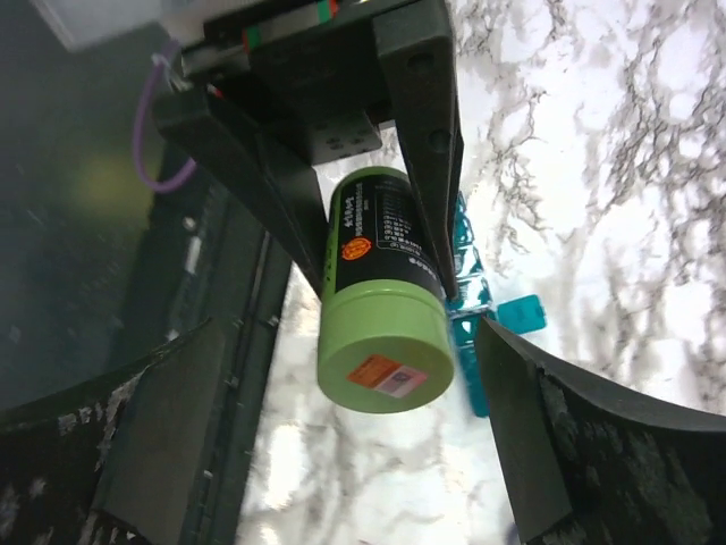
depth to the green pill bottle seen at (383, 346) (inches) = 5.8
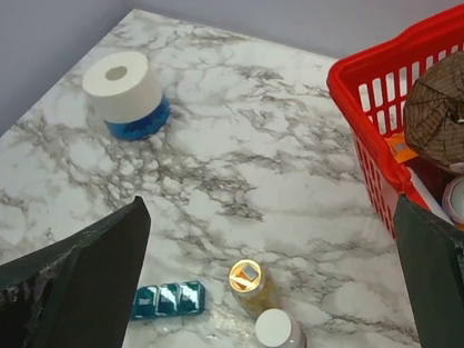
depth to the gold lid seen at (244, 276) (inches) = 18.9
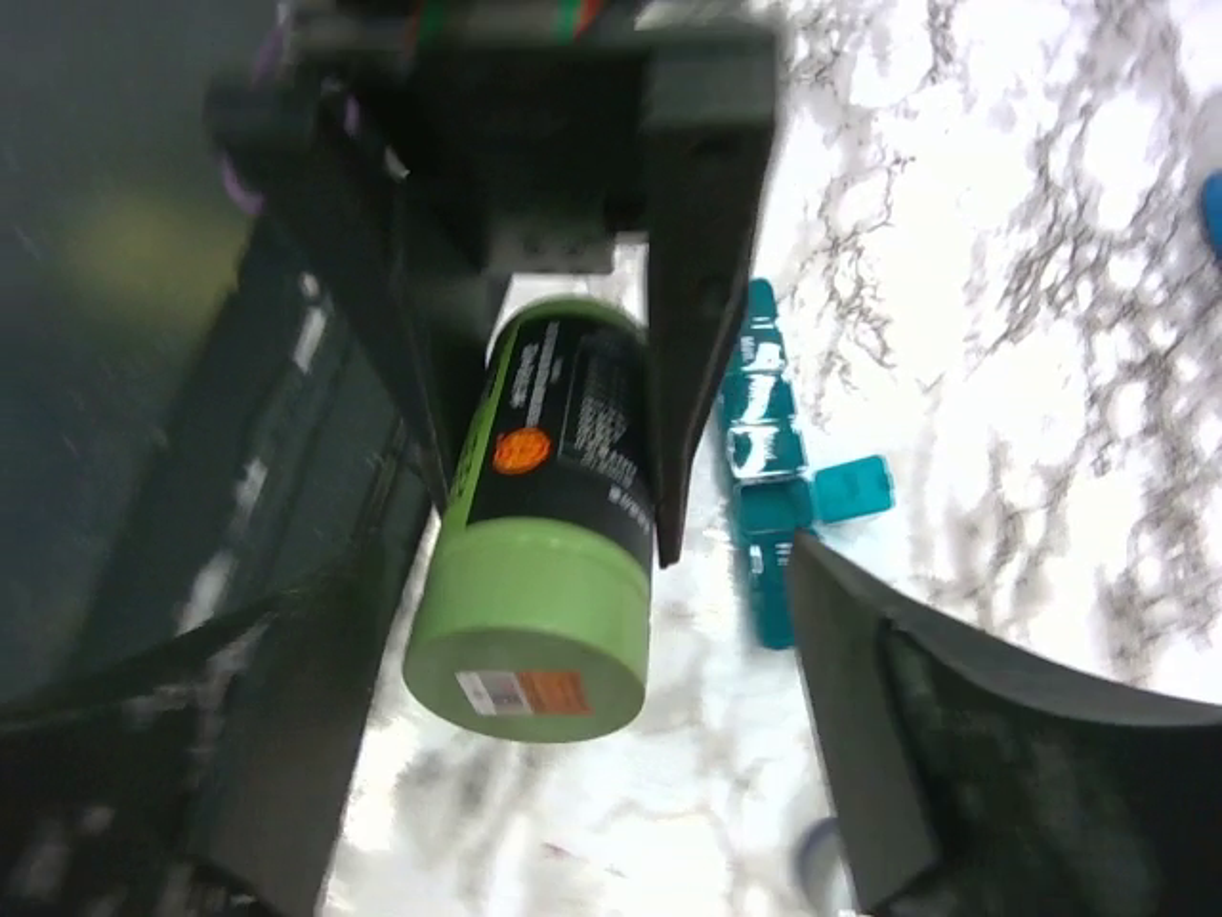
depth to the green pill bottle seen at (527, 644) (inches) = 5.4
